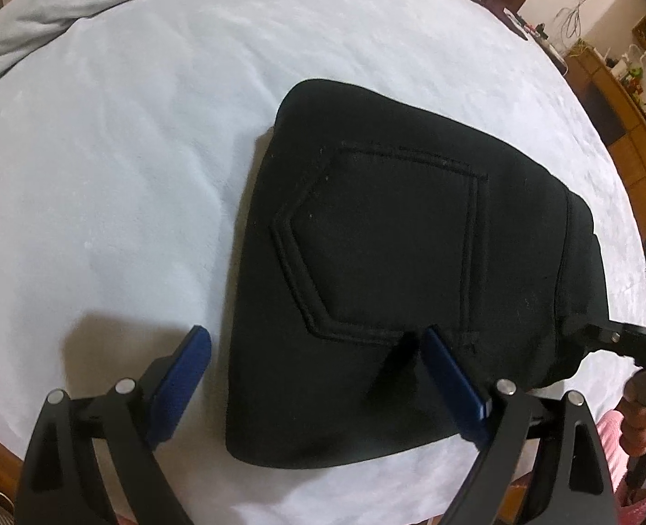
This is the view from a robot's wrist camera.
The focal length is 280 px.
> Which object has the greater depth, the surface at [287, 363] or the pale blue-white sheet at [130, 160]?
The pale blue-white sheet at [130, 160].
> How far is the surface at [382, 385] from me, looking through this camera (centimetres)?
10.9 centimetres.
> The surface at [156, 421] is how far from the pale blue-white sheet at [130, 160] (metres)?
0.158 metres.
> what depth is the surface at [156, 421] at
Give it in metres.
0.060 metres.
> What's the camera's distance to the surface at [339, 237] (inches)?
4.7 inches.
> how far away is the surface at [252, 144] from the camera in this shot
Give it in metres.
0.171 metres.
